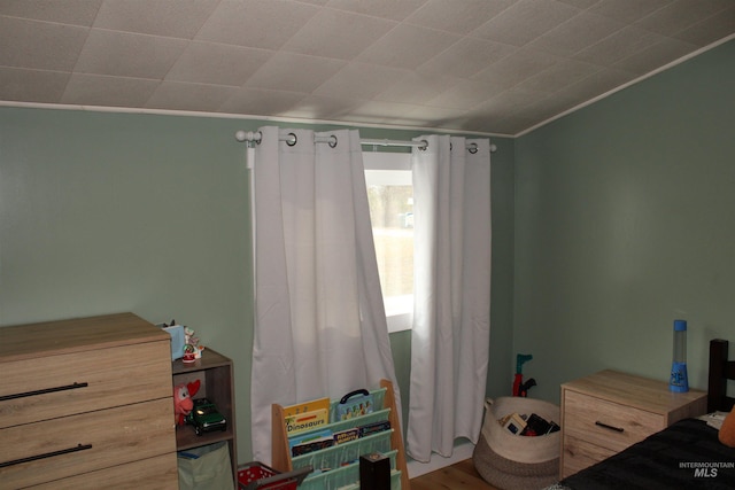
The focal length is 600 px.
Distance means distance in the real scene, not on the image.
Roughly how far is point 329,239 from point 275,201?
0.34 metres

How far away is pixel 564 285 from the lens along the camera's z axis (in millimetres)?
3529

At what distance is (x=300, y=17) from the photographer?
191 centimetres

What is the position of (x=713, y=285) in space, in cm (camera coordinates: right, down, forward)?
(163, 19, 285)

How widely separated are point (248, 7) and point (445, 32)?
736mm

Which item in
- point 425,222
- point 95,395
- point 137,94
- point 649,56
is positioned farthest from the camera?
point 425,222

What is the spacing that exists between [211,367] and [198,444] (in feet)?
0.93

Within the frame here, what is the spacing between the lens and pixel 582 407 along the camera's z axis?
2910 mm

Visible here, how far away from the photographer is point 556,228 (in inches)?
140

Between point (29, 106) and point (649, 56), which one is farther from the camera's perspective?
point (649, 56)

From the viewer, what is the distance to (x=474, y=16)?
2080mm

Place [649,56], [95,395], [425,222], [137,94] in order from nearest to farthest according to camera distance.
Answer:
[95,395] < [137,94] < [649,56] < [425,222]

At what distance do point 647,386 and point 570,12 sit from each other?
1846 millimetres

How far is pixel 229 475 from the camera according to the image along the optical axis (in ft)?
7.65

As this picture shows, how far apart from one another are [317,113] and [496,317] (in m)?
1.78

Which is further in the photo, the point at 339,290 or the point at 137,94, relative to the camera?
the point at 339,290

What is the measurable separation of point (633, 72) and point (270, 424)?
95.6 inches

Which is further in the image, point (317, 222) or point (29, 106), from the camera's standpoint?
point (317, 222)

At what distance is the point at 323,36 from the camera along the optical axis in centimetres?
206

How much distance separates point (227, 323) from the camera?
2744 millimetres

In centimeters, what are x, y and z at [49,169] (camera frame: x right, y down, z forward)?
(-121, -29, 229)

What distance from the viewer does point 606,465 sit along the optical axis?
212 cm

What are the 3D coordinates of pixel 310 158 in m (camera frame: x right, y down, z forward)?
(-0.27, -0.41, 2.84)
